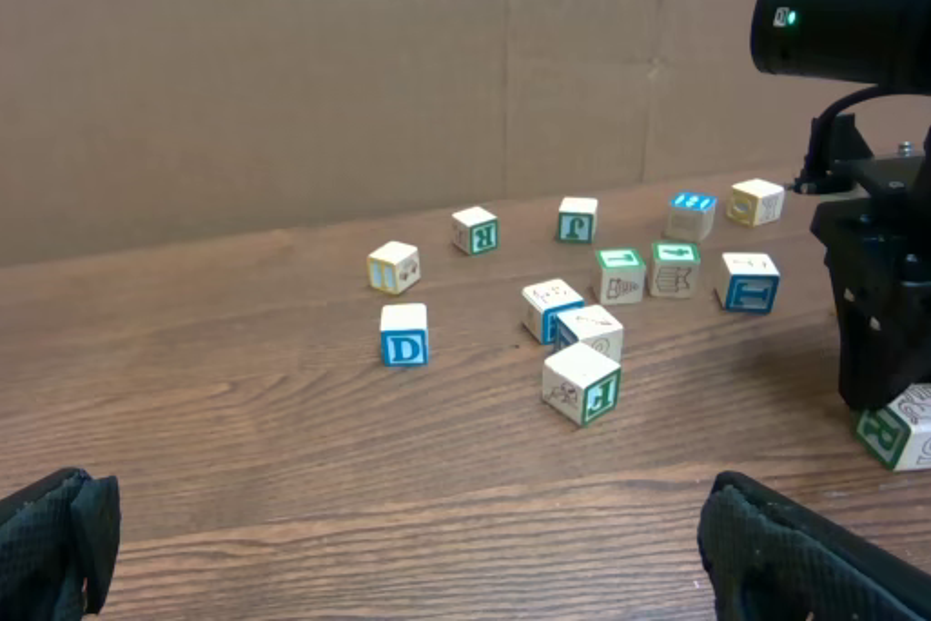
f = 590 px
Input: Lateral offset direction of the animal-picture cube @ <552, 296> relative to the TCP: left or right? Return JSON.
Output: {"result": "right"}
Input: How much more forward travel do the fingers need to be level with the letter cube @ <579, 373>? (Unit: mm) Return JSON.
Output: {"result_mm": 203}
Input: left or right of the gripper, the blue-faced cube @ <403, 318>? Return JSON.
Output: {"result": "right"}
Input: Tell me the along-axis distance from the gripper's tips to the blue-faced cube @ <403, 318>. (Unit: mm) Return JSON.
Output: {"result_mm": 269}
